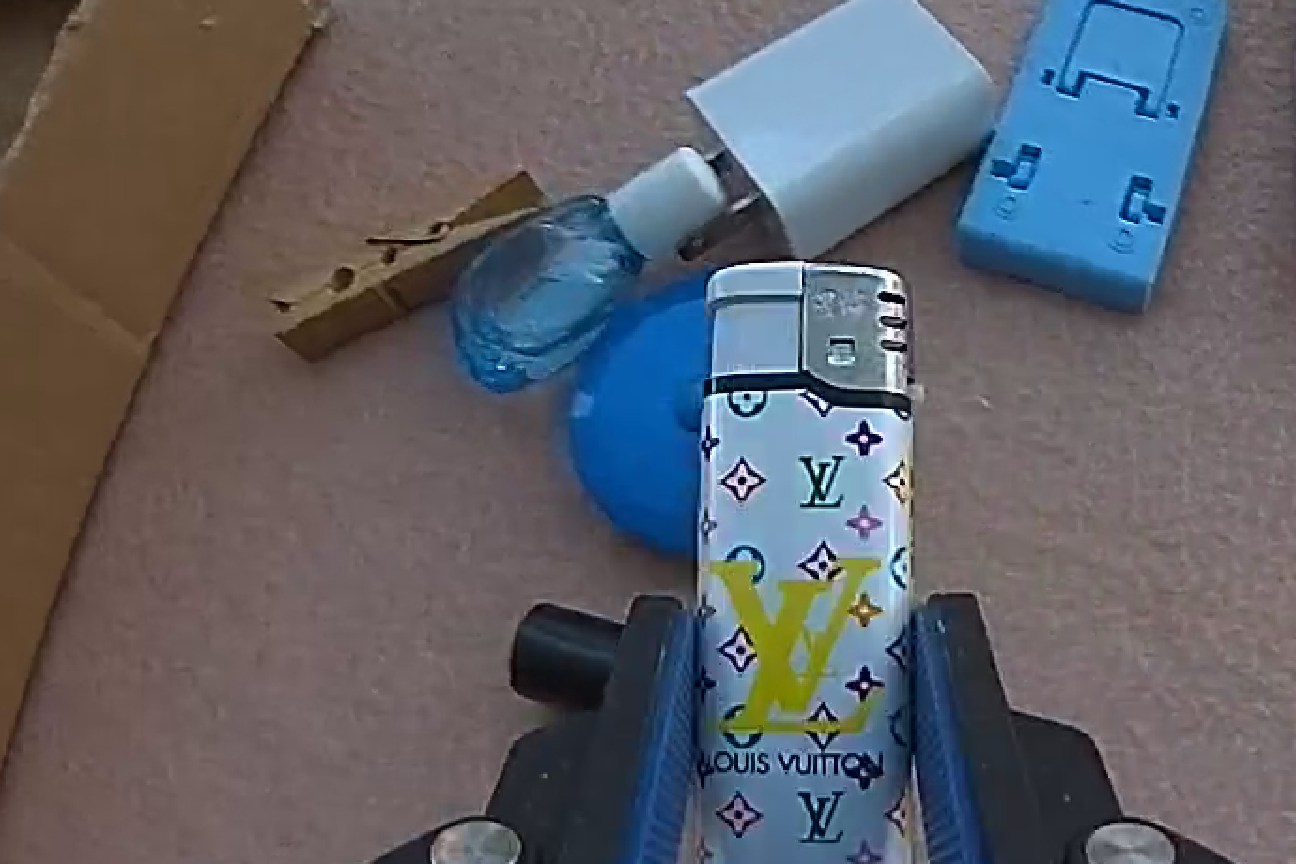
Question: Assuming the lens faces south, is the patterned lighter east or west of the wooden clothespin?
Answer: west

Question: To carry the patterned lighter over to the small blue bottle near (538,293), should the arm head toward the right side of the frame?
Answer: no

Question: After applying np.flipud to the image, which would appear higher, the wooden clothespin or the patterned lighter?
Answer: the patterned lighter

